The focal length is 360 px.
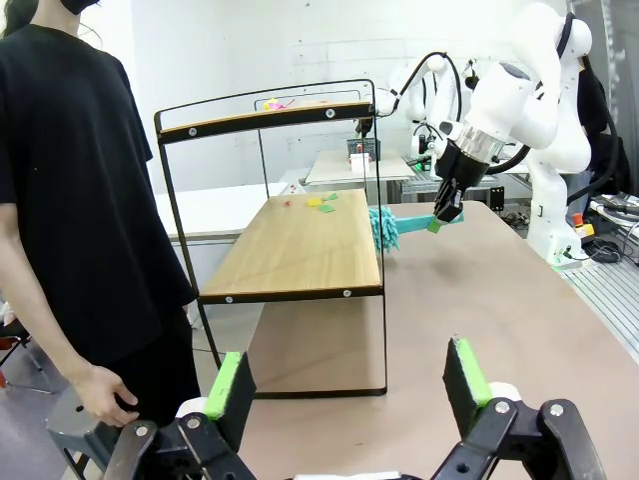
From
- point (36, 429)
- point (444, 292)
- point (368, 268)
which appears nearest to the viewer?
point (368, 268)

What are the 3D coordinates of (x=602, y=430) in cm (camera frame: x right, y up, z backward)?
(33.5, -21.9, -29.0)

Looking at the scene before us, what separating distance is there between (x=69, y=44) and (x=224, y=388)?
1.976ft

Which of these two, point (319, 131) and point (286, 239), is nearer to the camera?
point (286, 239)

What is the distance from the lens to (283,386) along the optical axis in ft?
1.50

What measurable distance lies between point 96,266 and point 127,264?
0.205ft

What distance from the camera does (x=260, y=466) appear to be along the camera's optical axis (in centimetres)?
33.7

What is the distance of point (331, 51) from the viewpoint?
10.456 feet

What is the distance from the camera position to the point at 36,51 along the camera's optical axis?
0.35 metres

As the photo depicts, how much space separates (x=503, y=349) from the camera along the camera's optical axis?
0.47 meters

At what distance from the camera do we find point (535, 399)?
0.37 metres

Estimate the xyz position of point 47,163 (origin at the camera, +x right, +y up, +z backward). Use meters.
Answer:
(-0.382, 0.115, -0.394)

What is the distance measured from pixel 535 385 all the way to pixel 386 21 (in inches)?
140.95

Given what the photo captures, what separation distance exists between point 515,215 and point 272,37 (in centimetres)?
293.2

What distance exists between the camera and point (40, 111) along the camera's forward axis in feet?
1.19

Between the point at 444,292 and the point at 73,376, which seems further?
the point at 444,292

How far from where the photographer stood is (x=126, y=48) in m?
1.50

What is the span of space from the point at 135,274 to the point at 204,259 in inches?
62.03

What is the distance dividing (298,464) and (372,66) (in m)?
3.55

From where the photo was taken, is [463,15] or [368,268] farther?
[463,15]

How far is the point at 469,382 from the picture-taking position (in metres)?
0.10

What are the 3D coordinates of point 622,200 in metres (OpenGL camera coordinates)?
(1.160, 0.174, -1.029)

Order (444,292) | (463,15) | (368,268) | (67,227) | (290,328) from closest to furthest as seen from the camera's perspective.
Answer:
(368,268), (67,227), (290,328), (444,292), (463,15)
